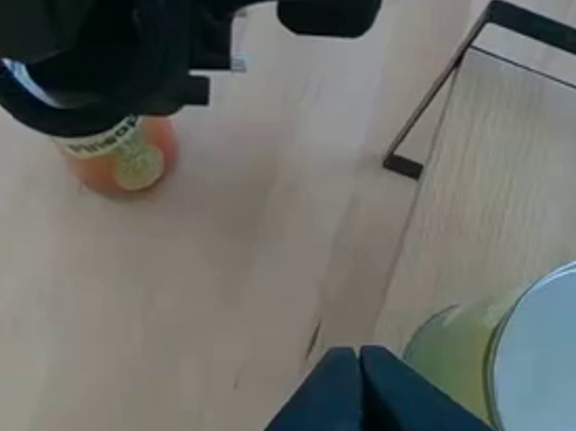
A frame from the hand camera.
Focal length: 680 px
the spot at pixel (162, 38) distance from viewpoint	212 mm.
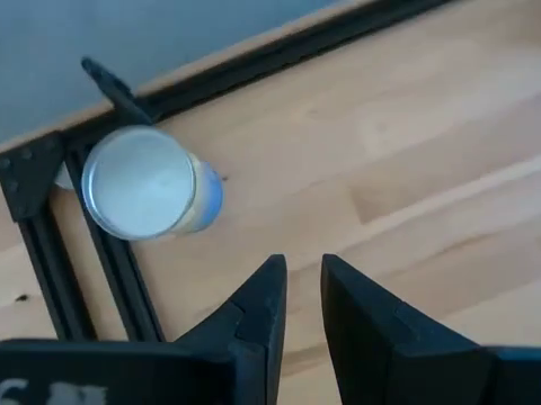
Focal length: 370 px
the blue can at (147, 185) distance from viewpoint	218 mm.
